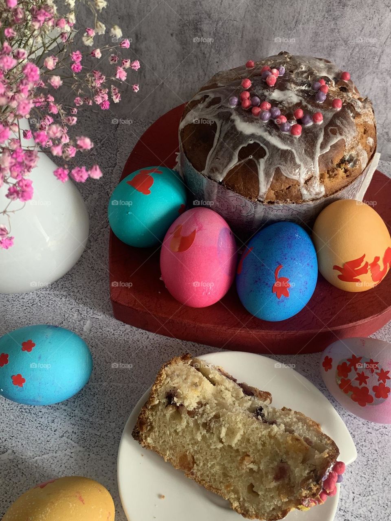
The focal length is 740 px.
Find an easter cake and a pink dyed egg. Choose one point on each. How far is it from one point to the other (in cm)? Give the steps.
Easter cake: at (276, 135), depth ≈ 45.4 cm
Pink dyed egg: at (198, 258), depth ≈ 45.4 cm
Offset in the image plane ≈ 9.0 cm
Depth offset = 45.4 - 45.4 = 0.0 cm
Total distance = √(offset in the image plane² + depth offset²) = √(9.0² + 0.0²) = 9.0 cm
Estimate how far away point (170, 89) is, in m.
0.581
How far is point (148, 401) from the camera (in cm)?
44.3
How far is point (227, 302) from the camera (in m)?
0.487
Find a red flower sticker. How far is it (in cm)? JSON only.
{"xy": [280, 284], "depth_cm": 45.1}
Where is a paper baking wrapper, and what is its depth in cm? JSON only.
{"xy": [257, 210], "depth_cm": 47.1}
